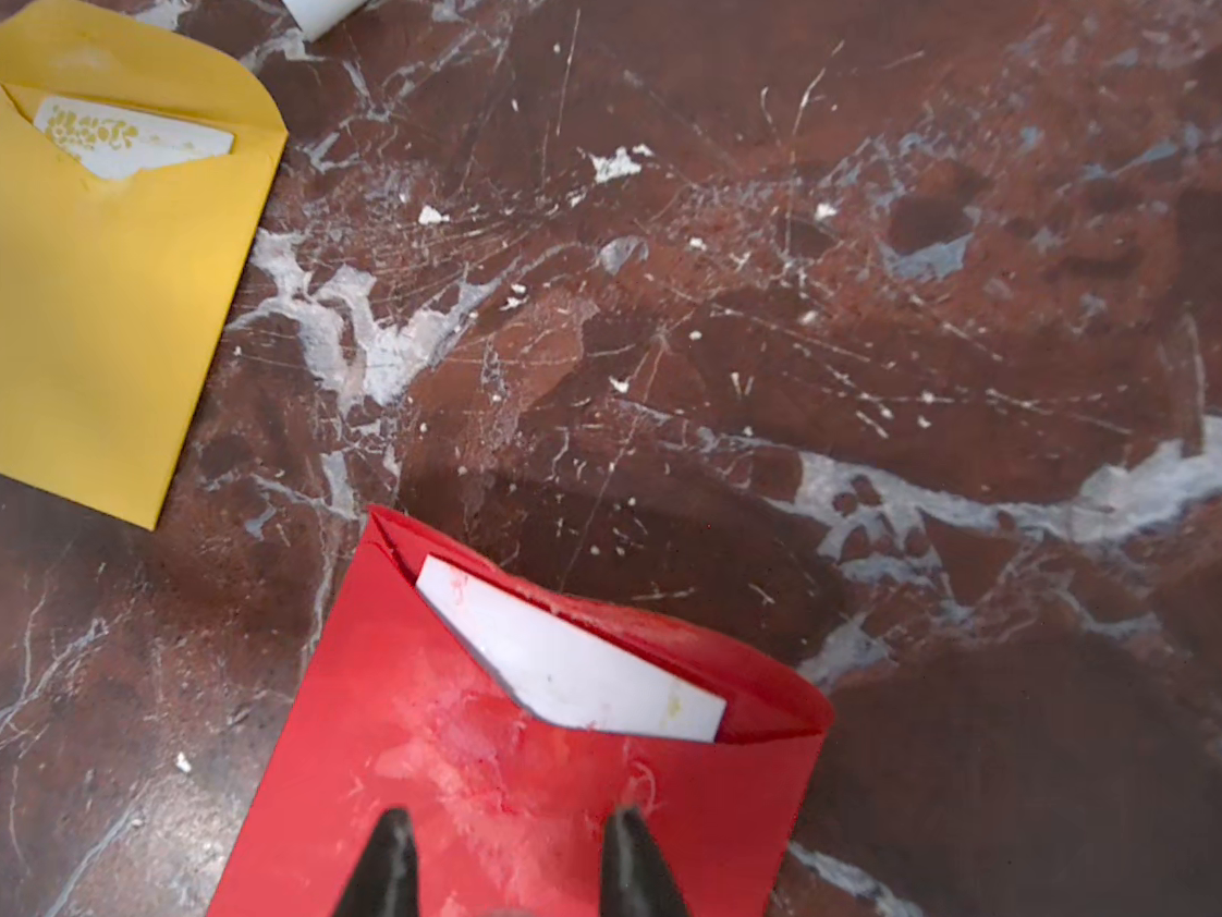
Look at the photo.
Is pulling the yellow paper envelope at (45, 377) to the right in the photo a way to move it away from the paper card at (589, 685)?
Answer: no
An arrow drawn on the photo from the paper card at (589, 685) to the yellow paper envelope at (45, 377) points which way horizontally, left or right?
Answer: left
